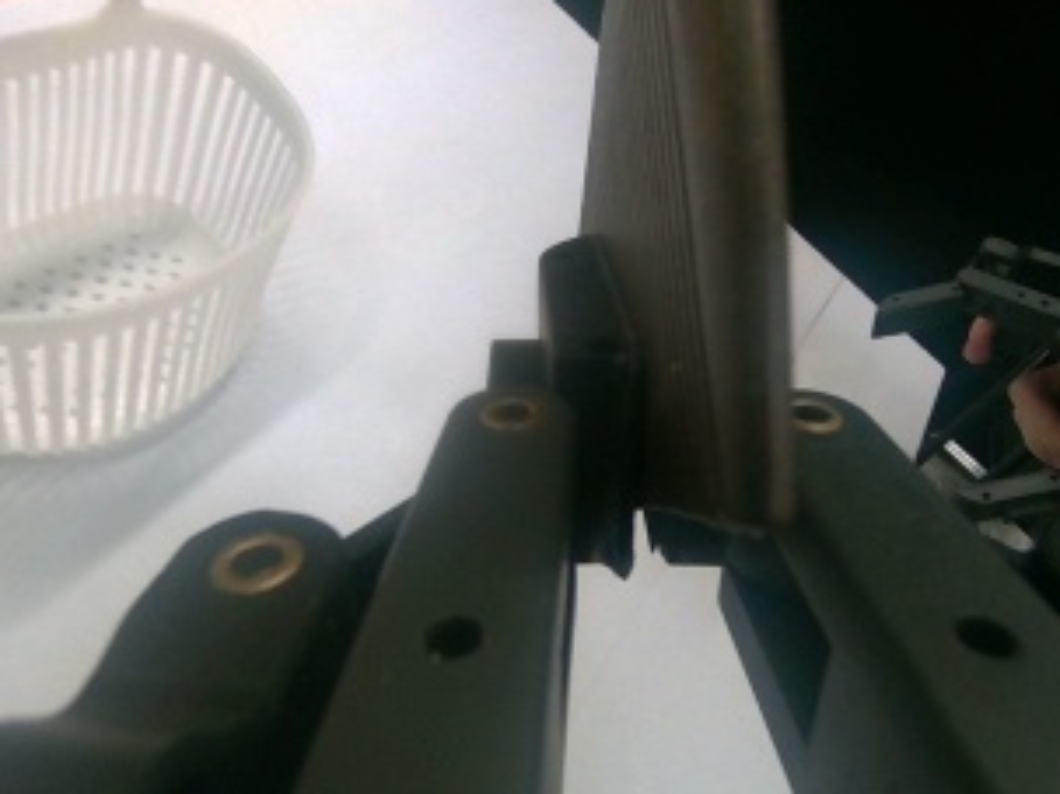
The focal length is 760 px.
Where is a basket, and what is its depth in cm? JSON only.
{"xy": [68, 166], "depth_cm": 26.7}
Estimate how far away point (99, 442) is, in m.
0.25
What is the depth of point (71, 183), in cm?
27.5
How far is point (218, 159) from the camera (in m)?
0.28
